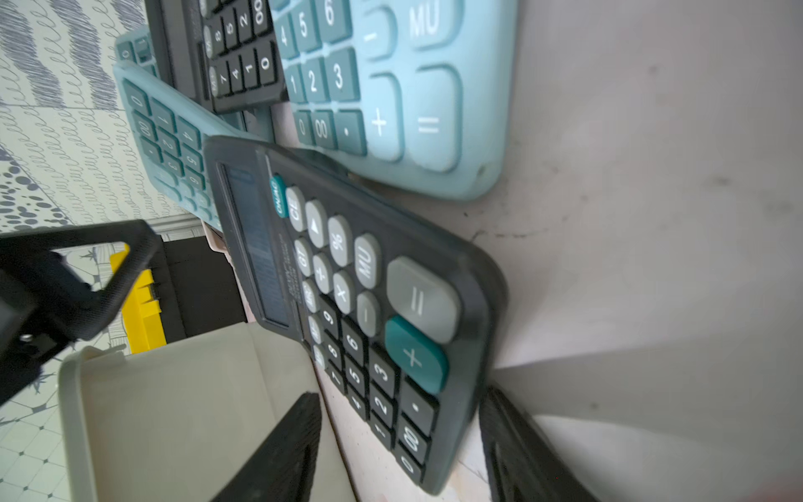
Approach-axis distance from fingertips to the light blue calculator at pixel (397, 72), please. 2.7 centimetres
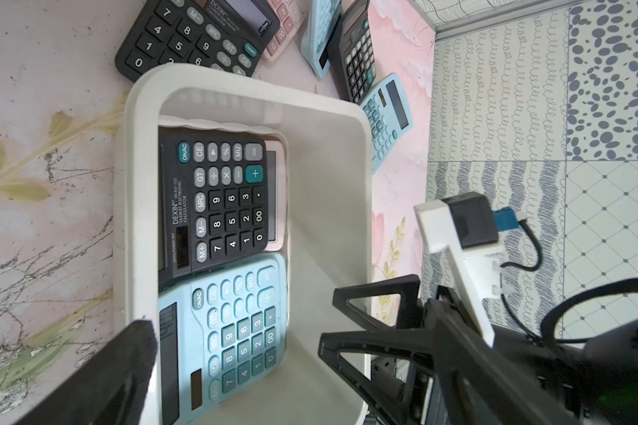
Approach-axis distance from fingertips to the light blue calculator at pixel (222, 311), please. 13.6 centimetres
